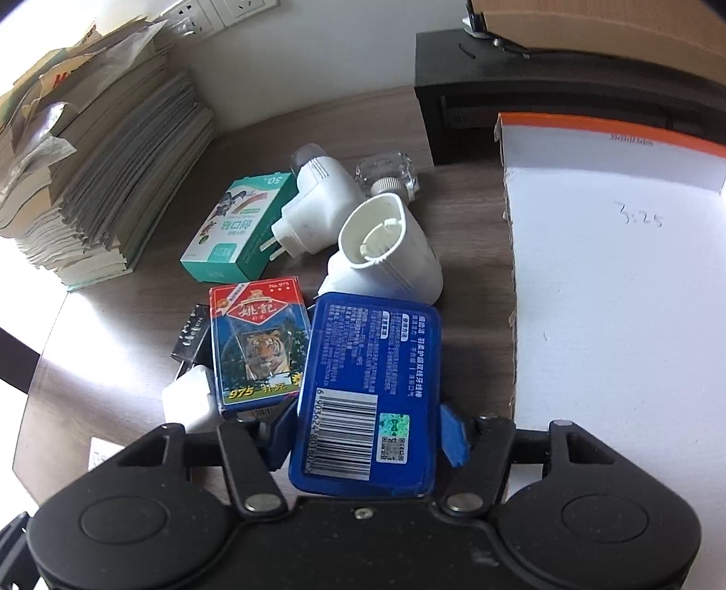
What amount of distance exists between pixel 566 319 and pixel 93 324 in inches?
18.41

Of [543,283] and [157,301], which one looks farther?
[157,301]

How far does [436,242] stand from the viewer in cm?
23.1

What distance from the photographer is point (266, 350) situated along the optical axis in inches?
7.34

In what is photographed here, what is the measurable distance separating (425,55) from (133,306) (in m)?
0.382

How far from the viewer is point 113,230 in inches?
12.33

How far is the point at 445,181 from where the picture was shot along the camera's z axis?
0.263 m

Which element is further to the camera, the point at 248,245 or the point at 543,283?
the point at 248,245

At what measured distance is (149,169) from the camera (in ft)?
1.187

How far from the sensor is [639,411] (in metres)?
0.127

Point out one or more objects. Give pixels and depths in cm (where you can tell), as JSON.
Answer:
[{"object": "orange-rimmed white tray", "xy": [616, 273], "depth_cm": 17.2}, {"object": "clear bottle", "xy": [385, 174]}, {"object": "blue floss box", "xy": [371, 366], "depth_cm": 12.9}, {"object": "green box", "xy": [237, 232], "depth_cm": 25.4}, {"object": "white cube charger", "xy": [189, 403], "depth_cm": 18.1}, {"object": "black charger", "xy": [191, 338], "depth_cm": 22.0}]

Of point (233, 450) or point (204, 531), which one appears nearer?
point (204, 531)

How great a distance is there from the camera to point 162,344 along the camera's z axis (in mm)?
259

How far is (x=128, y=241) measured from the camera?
33.9cm

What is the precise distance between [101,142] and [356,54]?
0.337 m

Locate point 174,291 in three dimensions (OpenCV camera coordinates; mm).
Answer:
(-179, -6, 294)

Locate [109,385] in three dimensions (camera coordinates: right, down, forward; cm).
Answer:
(-24.2, 8.1, 25.5)

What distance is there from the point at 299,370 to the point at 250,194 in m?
0.174
